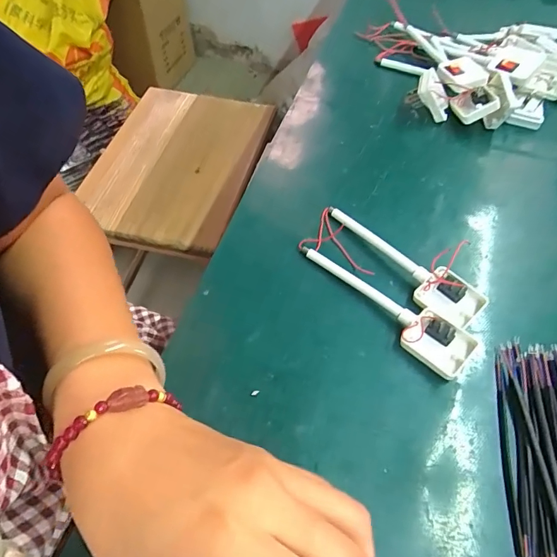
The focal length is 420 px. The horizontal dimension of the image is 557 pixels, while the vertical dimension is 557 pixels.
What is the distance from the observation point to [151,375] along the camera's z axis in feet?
0.738

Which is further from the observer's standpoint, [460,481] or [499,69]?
[499,69]

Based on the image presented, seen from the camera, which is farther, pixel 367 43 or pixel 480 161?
pixel 367 43

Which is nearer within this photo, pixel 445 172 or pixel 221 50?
pixel 445 172

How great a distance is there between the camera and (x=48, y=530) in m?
0.209

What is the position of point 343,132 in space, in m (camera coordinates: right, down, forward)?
(0.069, -0.154, 0.446)

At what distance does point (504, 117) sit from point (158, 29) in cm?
133.5

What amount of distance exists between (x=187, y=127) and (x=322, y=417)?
0.604 metres

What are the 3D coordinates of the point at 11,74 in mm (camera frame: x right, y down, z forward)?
(-145, -111, 230)

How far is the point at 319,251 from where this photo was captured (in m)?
0.368

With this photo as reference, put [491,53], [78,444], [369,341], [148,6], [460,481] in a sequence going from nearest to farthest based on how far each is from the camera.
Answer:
[78,444]
[460,481]
[369,341]
[491,53]
[148,6]

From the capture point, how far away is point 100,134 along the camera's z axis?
3.520 ft

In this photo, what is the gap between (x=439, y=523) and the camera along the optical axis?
26.7 cm

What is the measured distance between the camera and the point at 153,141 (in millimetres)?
754

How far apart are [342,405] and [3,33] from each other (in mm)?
306

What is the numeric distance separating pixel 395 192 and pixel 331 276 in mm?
114

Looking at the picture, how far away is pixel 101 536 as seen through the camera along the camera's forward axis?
0.160 meters

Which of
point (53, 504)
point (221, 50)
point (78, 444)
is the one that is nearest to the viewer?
point (78, 444)

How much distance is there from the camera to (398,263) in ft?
1.167

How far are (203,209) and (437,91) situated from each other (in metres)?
0.442

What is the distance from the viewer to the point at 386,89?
0.539 metres

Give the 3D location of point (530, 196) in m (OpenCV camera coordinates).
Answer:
(0.250, -0.082, 0.421)

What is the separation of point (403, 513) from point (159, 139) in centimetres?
69.0
